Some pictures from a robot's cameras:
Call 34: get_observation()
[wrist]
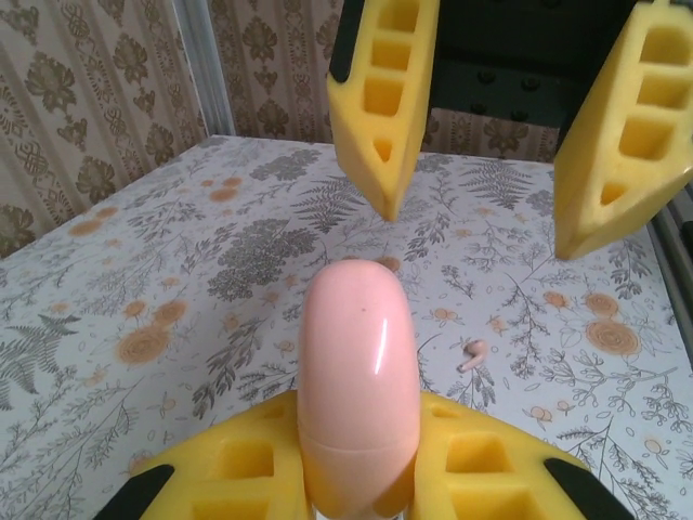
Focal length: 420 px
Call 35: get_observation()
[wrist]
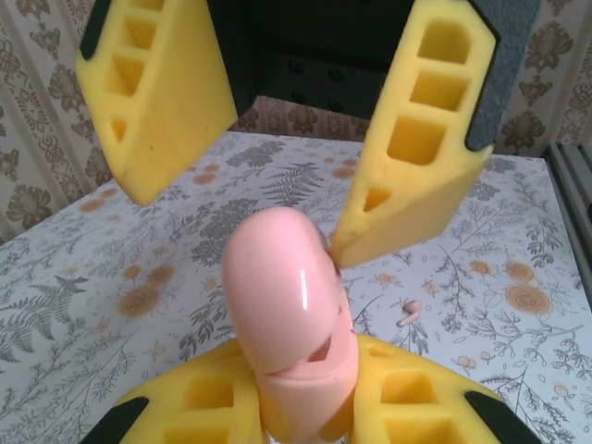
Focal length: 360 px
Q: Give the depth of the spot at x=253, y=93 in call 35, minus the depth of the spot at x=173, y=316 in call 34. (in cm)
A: -24.9 cm
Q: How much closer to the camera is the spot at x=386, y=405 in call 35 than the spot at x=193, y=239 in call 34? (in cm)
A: 45.0 cm
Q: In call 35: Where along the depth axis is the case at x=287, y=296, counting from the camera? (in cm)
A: 6.1 cm
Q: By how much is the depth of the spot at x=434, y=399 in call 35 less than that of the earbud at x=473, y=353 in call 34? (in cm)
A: 27.1 cm
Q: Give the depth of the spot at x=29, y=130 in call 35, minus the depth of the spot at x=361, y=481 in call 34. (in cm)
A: 46.2 cm
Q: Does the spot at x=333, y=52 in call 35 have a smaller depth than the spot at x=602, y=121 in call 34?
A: no
